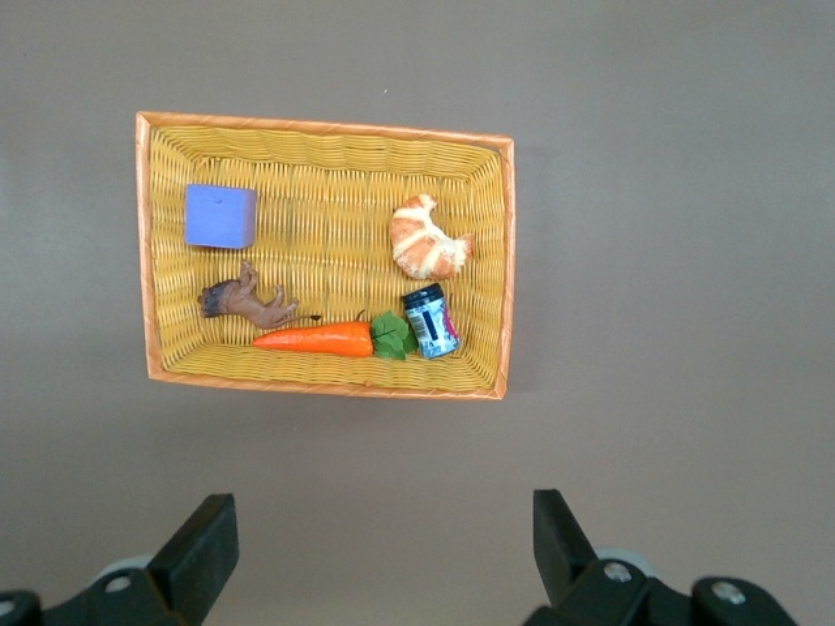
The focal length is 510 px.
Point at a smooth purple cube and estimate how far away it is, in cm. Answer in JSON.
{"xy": [218, 211], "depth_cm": 52.4}
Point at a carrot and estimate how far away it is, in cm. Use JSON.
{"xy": [343, 338], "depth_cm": 57.4}
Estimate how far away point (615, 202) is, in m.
0.60
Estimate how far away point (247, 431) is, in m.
0.62
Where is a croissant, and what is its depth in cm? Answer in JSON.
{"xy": [424, 253], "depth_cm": 55.7}
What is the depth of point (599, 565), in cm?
10.9
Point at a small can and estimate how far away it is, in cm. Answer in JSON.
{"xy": [427, 312], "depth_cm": 56.5}
